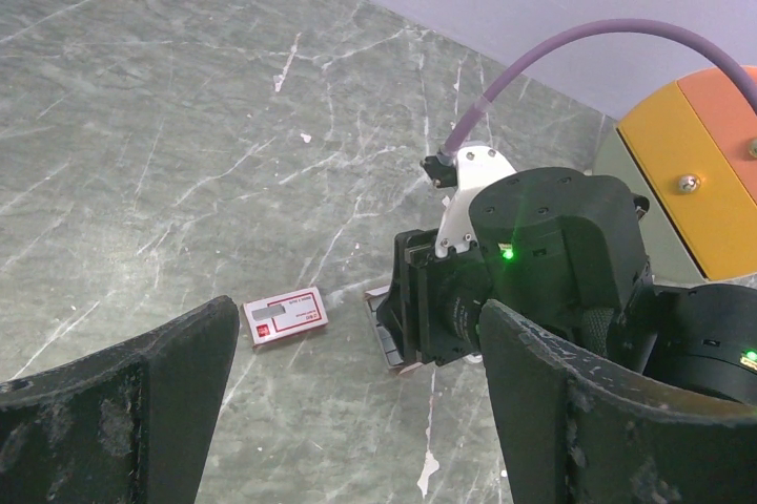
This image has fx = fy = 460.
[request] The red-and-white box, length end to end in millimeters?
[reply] It's about 67 millimetres long.
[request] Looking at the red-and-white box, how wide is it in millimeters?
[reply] The red-and-white box: about 37 millimetres.
